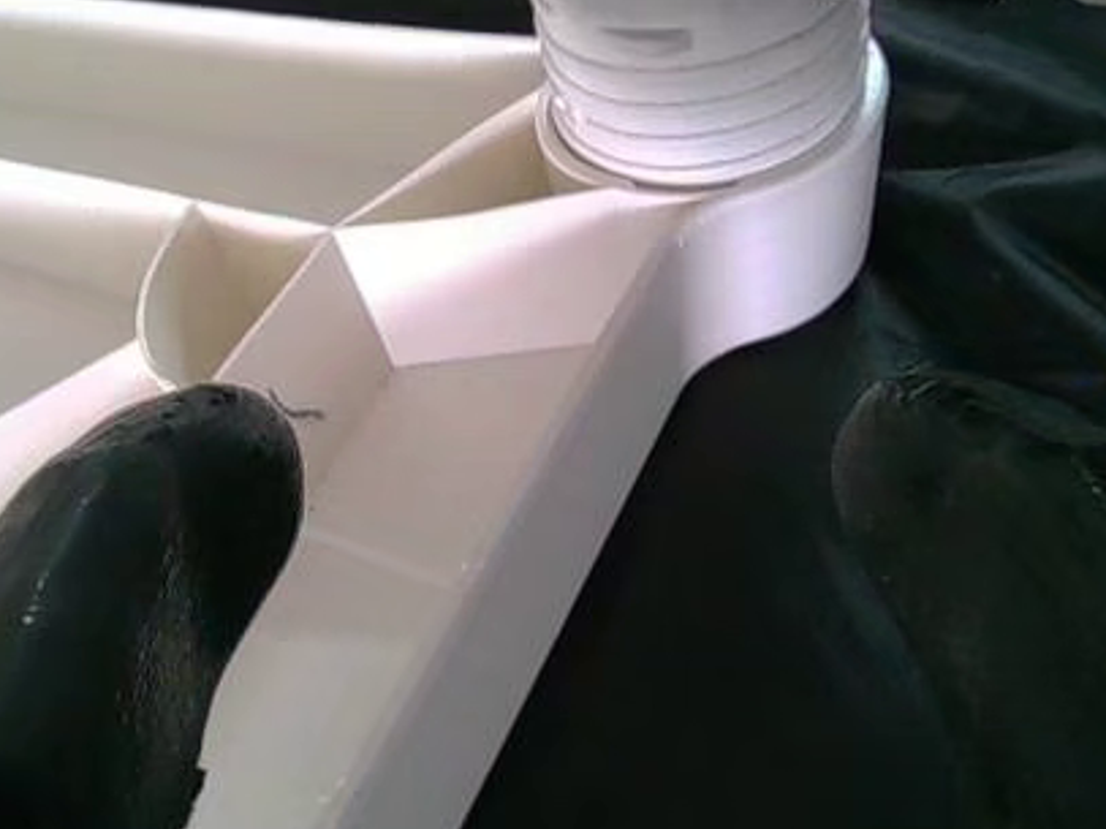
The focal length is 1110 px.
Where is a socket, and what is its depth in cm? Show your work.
Position in the image: (718, 178)
Opposite edges: (542, 54), (870, 54)
Apparent size = 870 - 542 = 328 px
True size ≈ 5.5 cm
Distance = focal length * true size / apparent size = 1110 * 5.5 / 328 = 18.6 cm
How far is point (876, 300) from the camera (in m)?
0.215
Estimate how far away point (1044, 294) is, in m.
0.205
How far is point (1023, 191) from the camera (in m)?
0.221
